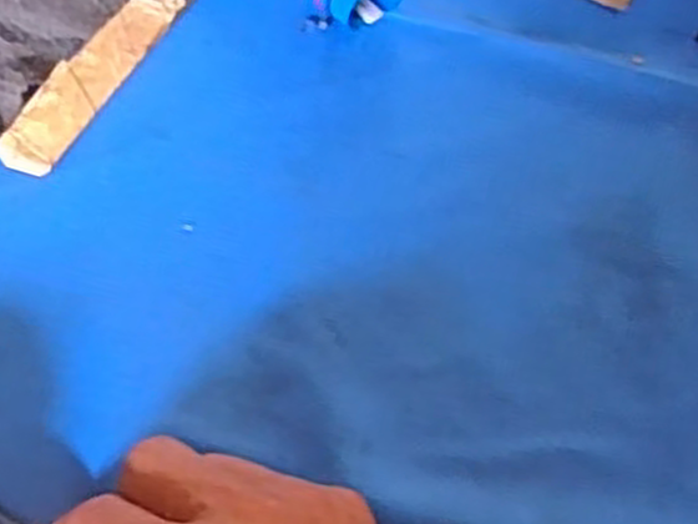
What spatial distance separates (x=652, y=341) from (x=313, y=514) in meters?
0.151

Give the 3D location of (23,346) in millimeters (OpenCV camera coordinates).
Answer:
(-120, 33, 363)

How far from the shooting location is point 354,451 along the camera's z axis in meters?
0.340

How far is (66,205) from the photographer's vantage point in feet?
1.273

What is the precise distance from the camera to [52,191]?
39.0 centimetres

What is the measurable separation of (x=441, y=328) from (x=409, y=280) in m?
0.024

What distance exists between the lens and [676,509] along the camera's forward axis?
1.081ft

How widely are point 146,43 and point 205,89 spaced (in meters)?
0.032

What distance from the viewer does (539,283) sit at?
1.210ft

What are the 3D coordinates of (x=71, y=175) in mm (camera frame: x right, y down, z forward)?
(-108, -32, 393)

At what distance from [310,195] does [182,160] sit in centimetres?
5.3

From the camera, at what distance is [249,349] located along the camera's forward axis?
36.0 centimetres

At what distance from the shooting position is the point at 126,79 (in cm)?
41.1

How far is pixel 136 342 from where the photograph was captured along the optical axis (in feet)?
1.184

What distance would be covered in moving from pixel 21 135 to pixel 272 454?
164 millimetres

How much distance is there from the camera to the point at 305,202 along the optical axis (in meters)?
0.389

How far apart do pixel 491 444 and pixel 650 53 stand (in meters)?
0.181

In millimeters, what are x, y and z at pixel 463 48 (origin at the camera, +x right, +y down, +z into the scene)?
(48, -87, 413)
